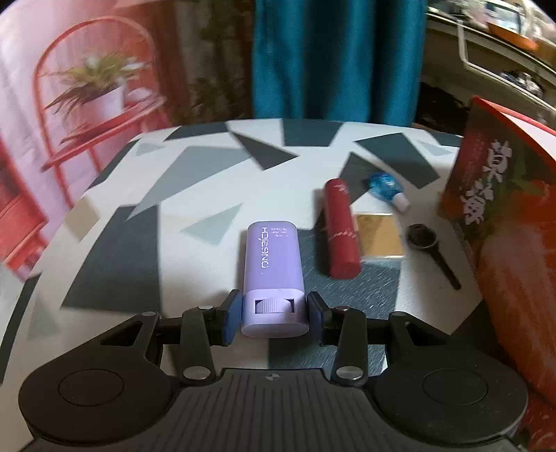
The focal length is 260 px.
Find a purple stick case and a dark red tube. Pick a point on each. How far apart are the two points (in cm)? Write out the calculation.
Purple stick case: at (273, 261), depth ~ 16.0 cm
Dark red tube: at (341, 229), depth ~ 19.5 cm
Difference in the image plane ~ 5.6 cm
Depth difference = 19.5 - 16.0 = 3.5 cm
Distance = sqrt(difference in the image plane**2 + depth difference**2) = sqrt(5.6**2 + 3.5**2) = 6.6 cm
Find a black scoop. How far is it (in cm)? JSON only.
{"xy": [431, 250], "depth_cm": 20.0}
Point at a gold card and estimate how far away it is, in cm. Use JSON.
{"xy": [381, 235], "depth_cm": 21.4}
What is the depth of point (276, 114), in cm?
42.4
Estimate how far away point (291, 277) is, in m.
0.15
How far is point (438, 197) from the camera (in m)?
0.25
